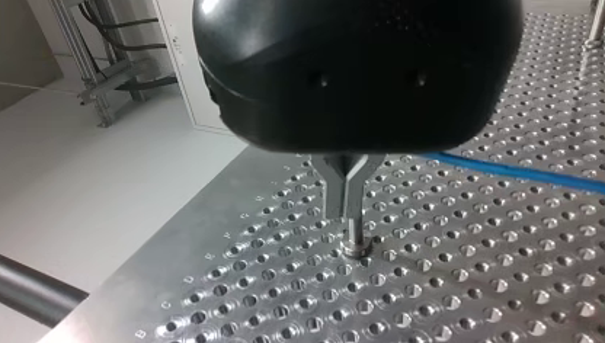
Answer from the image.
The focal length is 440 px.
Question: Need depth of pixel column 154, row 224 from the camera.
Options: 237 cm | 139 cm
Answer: 139 cm

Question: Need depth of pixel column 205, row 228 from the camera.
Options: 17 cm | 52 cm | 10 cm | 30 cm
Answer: 30 cm

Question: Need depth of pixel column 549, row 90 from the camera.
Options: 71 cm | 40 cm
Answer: 40 cm

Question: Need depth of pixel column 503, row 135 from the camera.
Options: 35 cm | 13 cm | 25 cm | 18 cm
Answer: 35 cm

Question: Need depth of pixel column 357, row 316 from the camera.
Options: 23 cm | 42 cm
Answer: 23 cm

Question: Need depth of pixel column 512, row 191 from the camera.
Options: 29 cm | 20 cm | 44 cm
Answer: 29 cm

